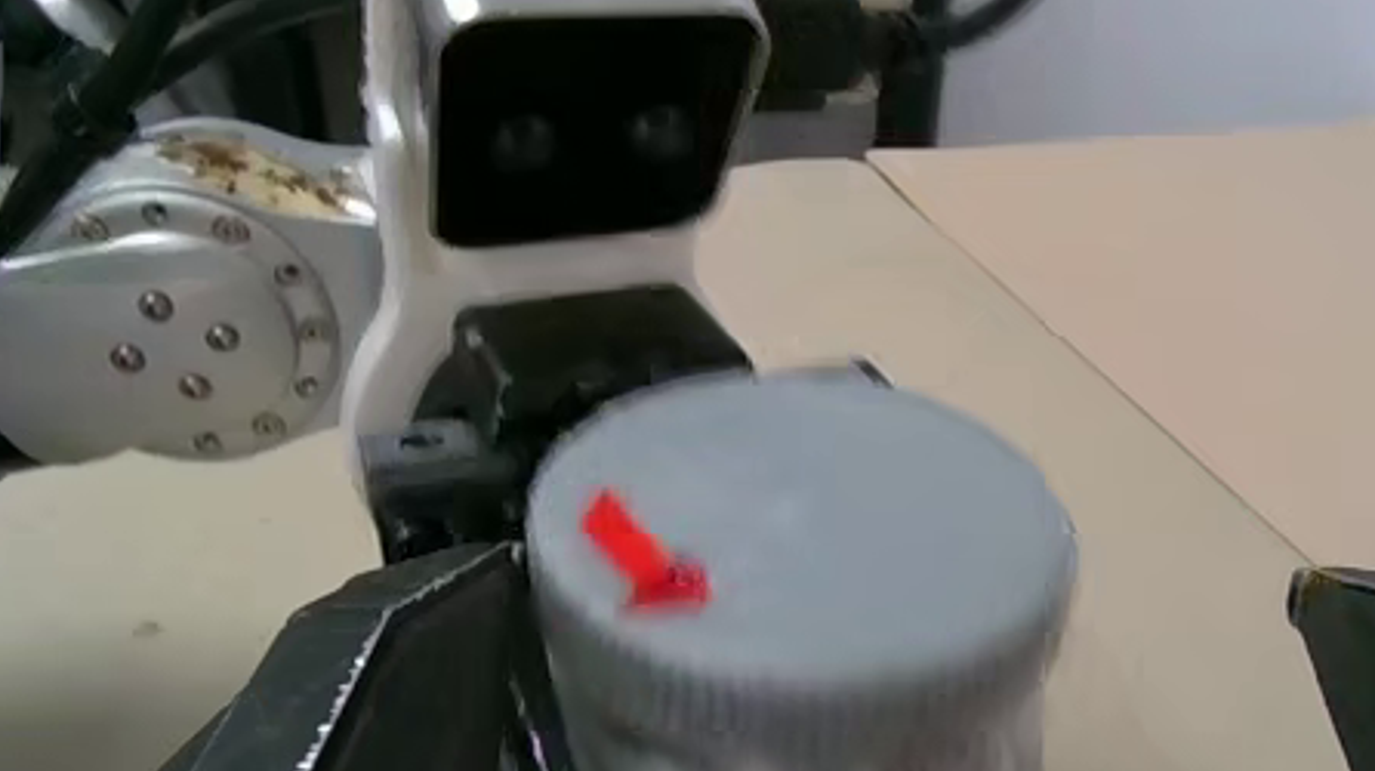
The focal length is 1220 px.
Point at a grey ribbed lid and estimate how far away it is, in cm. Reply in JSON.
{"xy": [886, 547], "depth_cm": 10.2}
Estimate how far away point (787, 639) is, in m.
0.092
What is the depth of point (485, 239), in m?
0.154
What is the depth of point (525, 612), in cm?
9.9
